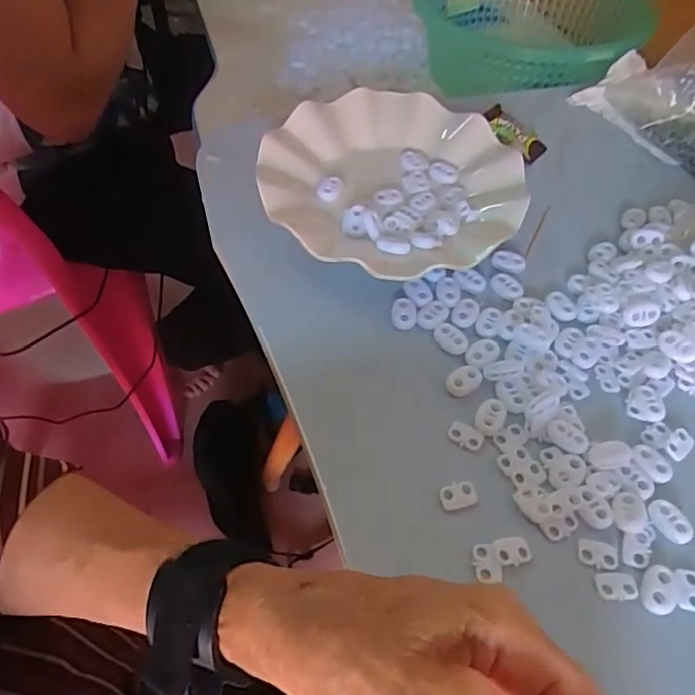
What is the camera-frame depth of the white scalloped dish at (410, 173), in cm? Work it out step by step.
Edges: (256, 185), (525, 185)
True size across the line of sight ≈ 18.4 cm
Size in the image = 525 - 256 = 269 px
Focal length ≈ 580 px
Depth = focal length × true size / size in the image = 580 × 18.4 / 269 = 39.7 cm
